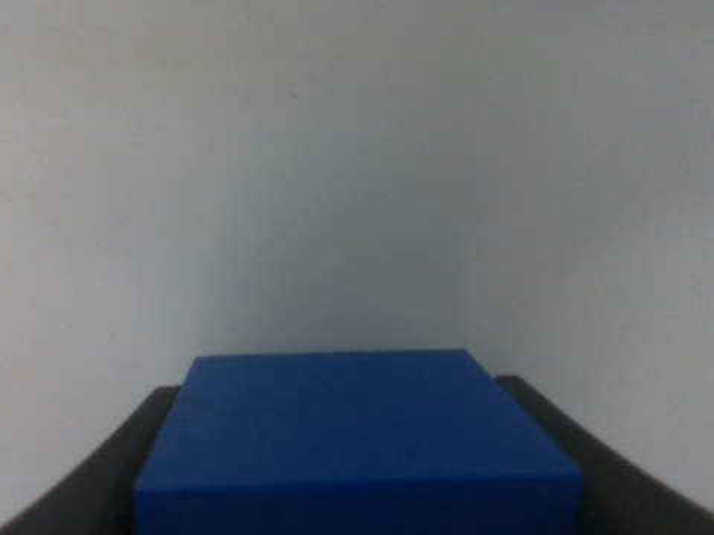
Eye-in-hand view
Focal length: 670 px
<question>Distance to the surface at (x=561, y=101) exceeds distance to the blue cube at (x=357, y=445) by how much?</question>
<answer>about 5.4 cm</answer>
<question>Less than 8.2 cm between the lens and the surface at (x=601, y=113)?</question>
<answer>no</answer>
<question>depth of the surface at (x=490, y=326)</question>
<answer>about 15.5 cm</answer>
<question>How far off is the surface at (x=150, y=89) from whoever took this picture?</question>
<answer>about 14.0 cm</answer>
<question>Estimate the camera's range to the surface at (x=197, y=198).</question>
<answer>about 14.4 cm</answer>
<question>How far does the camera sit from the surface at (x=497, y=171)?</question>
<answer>about 15.2 cm</answer>
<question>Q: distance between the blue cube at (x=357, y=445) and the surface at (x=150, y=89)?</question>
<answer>about 8.8 cm</answer>
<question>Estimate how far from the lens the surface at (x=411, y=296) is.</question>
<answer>about 15.2 cm</answer>
